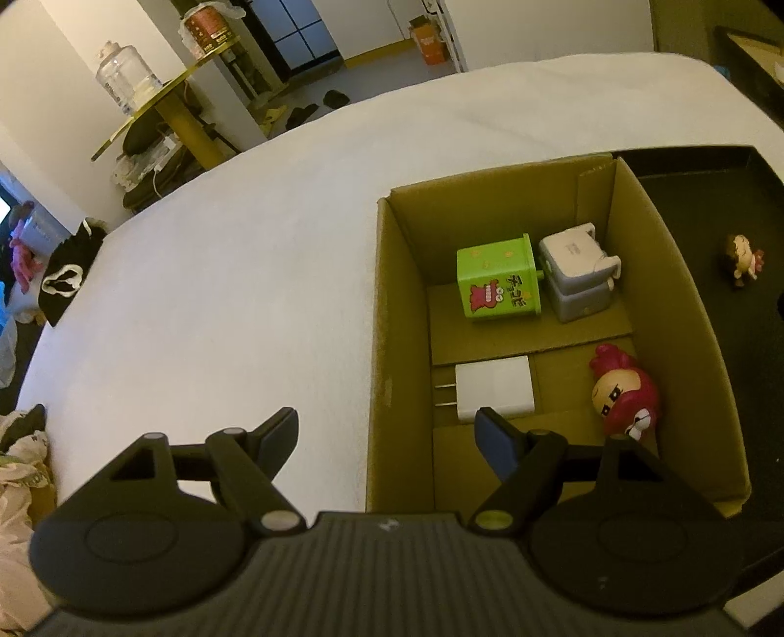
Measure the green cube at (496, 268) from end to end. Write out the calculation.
True size ≈ 4.7 cm
Edge pixels: (491, 242), (506, 316)
Size in the image = sqrt((506 - 491)^2 + (316 - 242)^2) = 76 px
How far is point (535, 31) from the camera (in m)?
1.011
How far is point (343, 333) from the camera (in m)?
0.303
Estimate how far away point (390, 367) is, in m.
0.167
